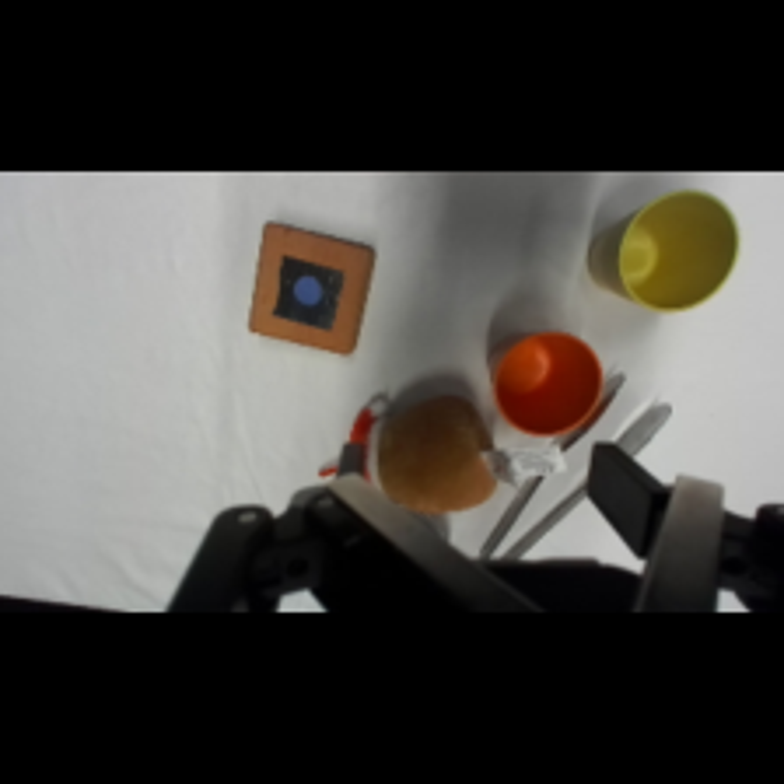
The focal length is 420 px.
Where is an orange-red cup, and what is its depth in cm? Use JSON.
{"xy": [547, 379], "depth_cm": 38.1}
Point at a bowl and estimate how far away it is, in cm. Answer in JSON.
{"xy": [435, 453], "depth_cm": 34.7}
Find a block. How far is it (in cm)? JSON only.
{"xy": [313, 288], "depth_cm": 34.1}
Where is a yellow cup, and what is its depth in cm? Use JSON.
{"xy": [666, 250], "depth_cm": 35.3}
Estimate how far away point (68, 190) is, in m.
0.360
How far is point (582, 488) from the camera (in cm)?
41.5
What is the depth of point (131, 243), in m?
0.369
